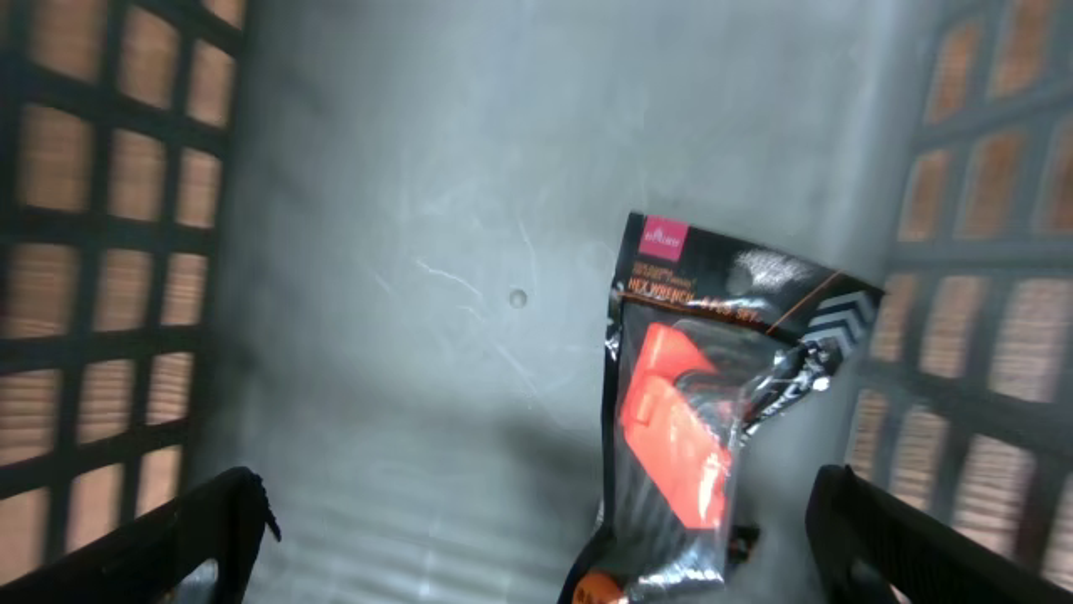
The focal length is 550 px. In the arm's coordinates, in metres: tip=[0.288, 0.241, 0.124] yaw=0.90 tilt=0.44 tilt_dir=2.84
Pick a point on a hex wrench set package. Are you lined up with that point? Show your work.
Hex wrench set package: at (740, 321)
Going straight down, the gripper lands at: (583, 381)
Offset right in the image ≈ 0.053 m
Offset up in the image ≈ 0.024 m
Image right, in the arm's axes = (cos(yaw), sin(yaw)) = (cos(0.90), sin(0.90)) = (0.622, 0.783)
Image up, in the arm's axes = (-sin(yaw), cos(yaw)) = (-0.783, 0.622)
Move = offset right * image right + offset up * image up = 0.053 * (0.622, 0.783) + 0.024 * (-0.783, 0.622) = (0.014, 0.056) m
Goal = tip + move = (0.288, 0.241) + (0.014, 0.056) = (0.302, 0.297) m
Length of the move = sqrt(0.014^2 + 0.056^2) = 0.058 m
Lined up (within 0.02 m)? 0.058 >= 0.02, so no
